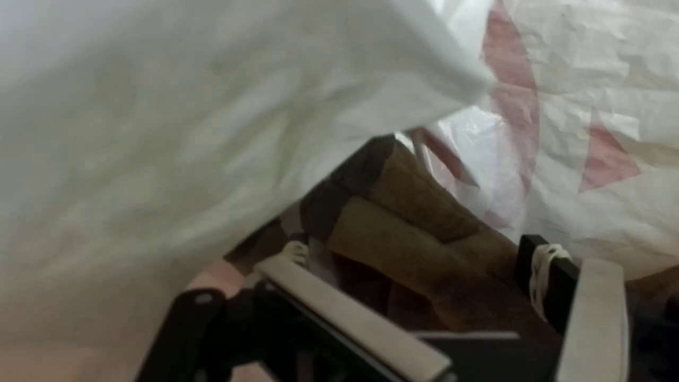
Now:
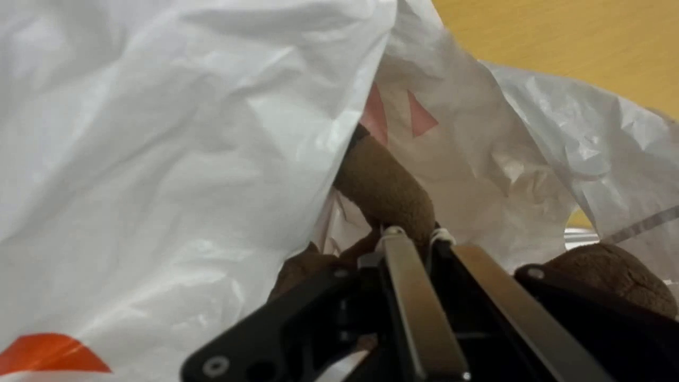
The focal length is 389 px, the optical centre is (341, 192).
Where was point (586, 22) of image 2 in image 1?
out of view
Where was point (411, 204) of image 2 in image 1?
moved
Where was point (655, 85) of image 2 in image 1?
out of view
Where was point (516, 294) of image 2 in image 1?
on the gripper
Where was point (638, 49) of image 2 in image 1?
out of view
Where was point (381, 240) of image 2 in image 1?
on the gripper
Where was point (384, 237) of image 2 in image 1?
on the gripper
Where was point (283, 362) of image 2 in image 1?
on the gripper
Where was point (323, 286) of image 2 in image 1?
on the gripper
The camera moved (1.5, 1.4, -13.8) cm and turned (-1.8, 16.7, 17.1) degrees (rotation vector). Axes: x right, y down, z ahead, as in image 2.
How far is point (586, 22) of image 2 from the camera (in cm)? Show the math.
Same point in image 1: out of view, so can't triangulate
Depth by eye ≈ 50.5 cm
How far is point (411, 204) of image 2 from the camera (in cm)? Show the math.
Same point in image 1: it moved, so can't triangulate
Depth by eye ≈ 15.7 cm
